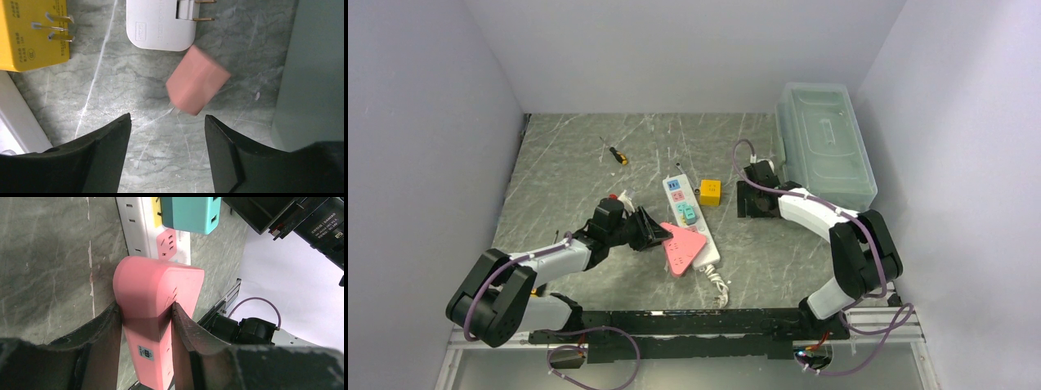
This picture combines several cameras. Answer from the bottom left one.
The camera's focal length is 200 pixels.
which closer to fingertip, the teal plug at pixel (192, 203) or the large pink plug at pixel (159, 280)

the large pink plug

